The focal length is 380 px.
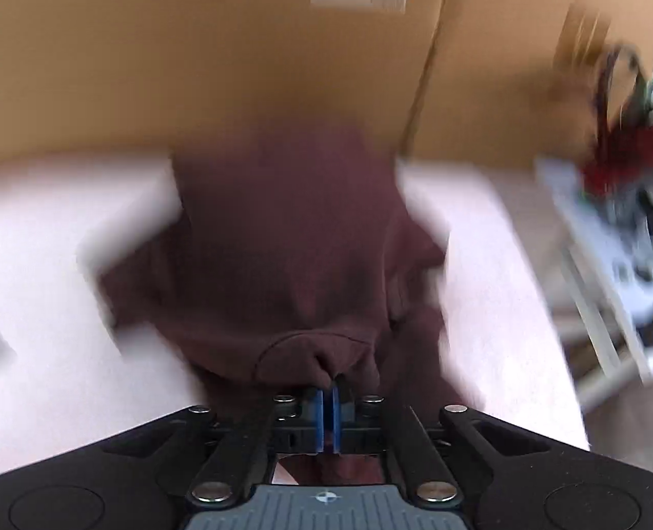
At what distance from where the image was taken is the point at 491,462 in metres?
0.061

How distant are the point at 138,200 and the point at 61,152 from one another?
0.534 ft

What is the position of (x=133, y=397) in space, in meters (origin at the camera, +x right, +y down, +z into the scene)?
(-0.111, 0.074, 0.190)

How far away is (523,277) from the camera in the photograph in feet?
0.860

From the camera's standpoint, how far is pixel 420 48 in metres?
0.296

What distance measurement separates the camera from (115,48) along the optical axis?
273 millimetres

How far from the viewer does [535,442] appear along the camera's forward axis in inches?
2.68

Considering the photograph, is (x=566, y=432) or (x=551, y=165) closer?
(x=566, y=432)

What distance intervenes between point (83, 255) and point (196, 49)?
20.1 cm

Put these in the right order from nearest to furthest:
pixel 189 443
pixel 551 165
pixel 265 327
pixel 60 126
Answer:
pixel 189 443 → pixel 265 327 → pixel 60 126 → pixel 551 165

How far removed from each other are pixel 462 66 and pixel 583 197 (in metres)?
0.199

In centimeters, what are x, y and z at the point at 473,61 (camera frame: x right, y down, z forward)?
(13.6, -19.4, 30.4)

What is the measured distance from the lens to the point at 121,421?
180 millimetres

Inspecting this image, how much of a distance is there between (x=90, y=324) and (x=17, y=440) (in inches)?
3.81

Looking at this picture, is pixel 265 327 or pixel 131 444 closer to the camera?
pixel 131 444

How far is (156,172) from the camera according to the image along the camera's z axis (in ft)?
1.155

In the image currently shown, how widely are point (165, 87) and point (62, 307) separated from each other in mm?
220

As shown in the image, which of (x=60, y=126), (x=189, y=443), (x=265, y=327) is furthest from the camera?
(x=60, y=126)

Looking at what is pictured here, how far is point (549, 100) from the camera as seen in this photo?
1.104 feet

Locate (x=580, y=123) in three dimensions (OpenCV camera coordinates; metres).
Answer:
(0.299, -0.174, 0.359)

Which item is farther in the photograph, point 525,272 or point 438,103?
point 438,103

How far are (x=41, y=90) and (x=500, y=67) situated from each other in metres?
0.465

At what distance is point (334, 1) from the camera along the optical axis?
10.29 inches
